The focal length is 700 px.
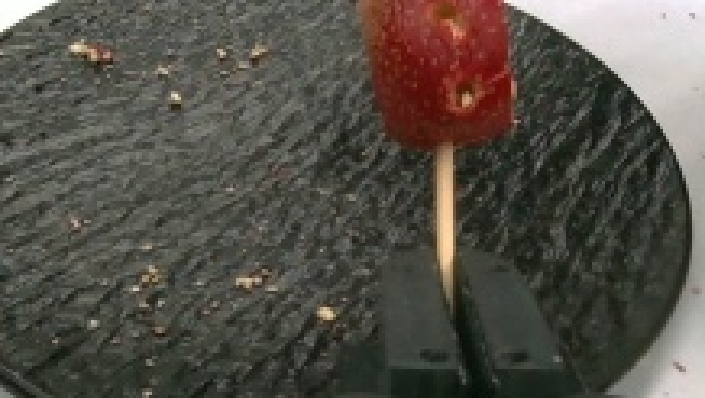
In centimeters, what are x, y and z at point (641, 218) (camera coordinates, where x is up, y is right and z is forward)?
(-0.5, 7.8, 18.8)

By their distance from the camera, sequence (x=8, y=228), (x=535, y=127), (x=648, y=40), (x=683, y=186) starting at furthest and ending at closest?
(x=648, y=40) → (x=535, y=127) → (x=683, y=186) → (x=8, y=228)

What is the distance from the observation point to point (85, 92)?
0.718 ft

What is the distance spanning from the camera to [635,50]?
0.297 m

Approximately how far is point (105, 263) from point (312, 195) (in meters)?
0.059

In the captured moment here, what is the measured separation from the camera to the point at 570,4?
12.67 inches

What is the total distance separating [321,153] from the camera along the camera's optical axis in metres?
0.215

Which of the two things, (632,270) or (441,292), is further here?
(632,270)

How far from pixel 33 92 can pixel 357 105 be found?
0.098 m

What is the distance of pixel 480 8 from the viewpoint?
96 mm

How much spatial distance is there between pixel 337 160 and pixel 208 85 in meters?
0.053

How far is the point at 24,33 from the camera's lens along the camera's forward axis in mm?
226

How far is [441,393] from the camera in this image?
76 mm

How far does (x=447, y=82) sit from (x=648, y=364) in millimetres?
118

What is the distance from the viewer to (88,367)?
0.141 metres

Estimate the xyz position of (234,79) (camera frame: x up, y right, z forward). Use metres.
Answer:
(0.039, -0.039, 0.238)

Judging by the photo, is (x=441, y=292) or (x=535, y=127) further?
(x=535, y=127)

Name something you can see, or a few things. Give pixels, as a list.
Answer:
- wooden skewer [441,205]
